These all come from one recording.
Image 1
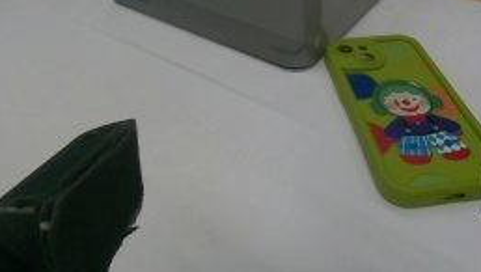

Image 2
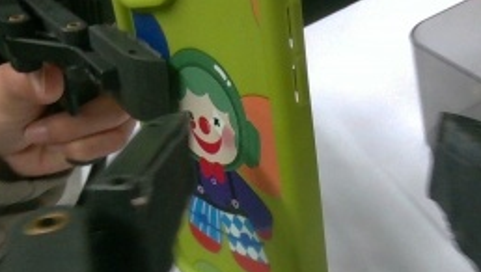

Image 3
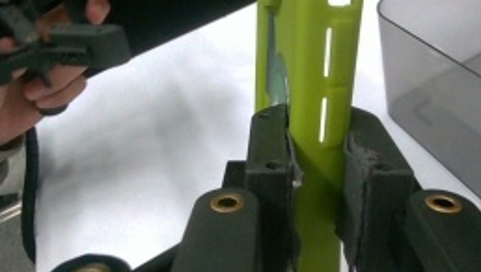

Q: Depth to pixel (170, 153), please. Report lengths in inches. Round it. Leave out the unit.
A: 15
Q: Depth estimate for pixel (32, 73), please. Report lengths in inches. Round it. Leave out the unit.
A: 11
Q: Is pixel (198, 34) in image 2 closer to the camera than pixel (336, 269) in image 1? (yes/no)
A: Yes.
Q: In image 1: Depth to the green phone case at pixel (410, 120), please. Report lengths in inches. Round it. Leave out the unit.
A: 10
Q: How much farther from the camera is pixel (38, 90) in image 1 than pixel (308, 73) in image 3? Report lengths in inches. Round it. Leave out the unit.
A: 9
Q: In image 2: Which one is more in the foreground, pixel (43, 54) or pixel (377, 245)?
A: pixel (43, 54)
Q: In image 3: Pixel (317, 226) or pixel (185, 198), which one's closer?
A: pixel (317, 226)
